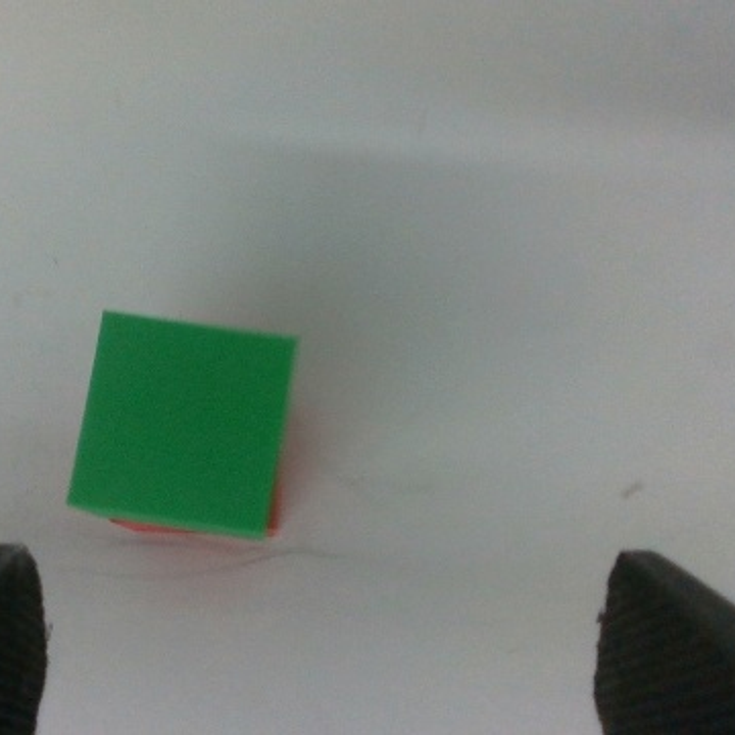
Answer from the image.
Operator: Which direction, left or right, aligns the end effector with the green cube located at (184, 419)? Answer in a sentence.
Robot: The green cube located at (184, 419) is positioned to the gripper's left.
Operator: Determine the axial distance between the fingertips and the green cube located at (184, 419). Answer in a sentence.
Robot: The gripper's remaining advance to be level with the green cube located at (184, 419) is 11.9 cm.
